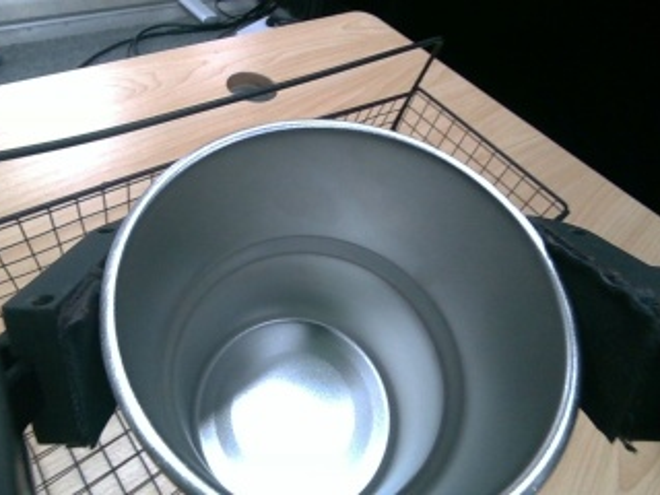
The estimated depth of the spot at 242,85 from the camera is 450 mm.
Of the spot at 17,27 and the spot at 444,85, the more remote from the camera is the spot at 17,27.
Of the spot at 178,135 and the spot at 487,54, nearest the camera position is the spot at 178,135.
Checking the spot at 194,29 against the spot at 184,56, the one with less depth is the spot at 184,56.
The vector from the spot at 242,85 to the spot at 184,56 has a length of 62 mm.
